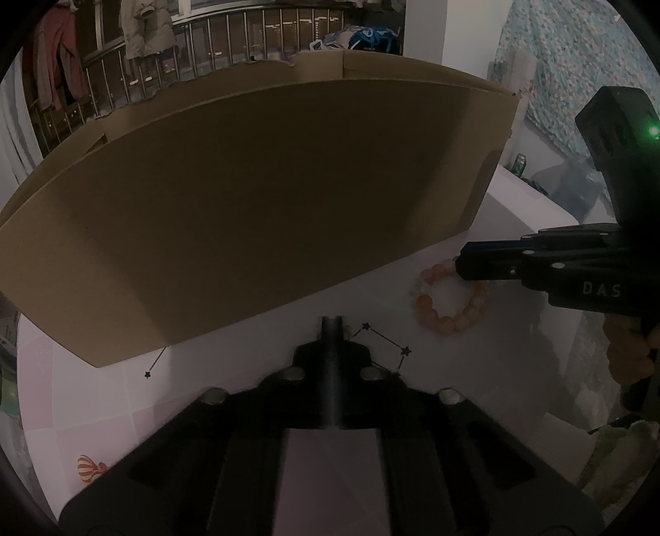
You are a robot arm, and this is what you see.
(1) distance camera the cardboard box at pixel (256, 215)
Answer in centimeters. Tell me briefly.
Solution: The camera is 9.3 cm from the cardboard box at pixel (256, 215).
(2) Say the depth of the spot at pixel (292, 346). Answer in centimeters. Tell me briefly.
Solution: 12.7 cm or so.
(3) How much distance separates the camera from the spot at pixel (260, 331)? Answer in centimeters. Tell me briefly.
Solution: The depth is 13.2 cm.
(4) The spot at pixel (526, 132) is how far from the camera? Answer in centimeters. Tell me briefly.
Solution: The spot at pixel (526, 132) sits about 102.1 cm away.
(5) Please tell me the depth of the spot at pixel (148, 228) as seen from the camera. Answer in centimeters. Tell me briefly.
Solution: 7.4 cm, roughly.
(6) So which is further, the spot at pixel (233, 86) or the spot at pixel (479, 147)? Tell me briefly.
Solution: The farther one is the spot at pixel (233, 86).
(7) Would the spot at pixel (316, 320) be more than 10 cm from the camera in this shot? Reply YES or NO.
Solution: YES
